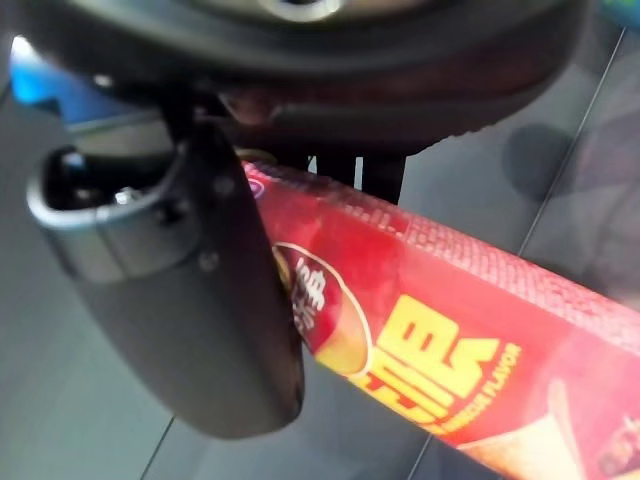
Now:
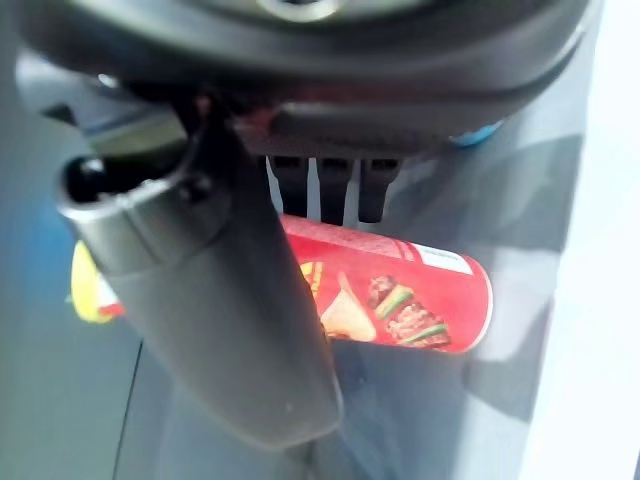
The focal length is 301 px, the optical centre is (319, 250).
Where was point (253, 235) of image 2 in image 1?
on the gripper
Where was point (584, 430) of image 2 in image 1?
out of view
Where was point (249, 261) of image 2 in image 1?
on the gripper
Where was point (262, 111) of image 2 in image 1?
on the gripper
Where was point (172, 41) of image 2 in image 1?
on the gripper
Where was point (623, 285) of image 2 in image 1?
out of view
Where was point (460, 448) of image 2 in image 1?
out of view
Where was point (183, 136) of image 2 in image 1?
on the gripper
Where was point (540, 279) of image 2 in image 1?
out of view
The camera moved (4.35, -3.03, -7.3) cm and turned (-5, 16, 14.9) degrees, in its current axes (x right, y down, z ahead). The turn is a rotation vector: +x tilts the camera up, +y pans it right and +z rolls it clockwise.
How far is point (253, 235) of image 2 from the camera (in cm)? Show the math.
In image 1: it moves with the camera, so can't triangulate
Estimated depth ≈ 5.8 cm
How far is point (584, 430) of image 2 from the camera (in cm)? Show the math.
In image 1: out of view, so can't triangulate
Estimated depth ≈ 11.5 cm
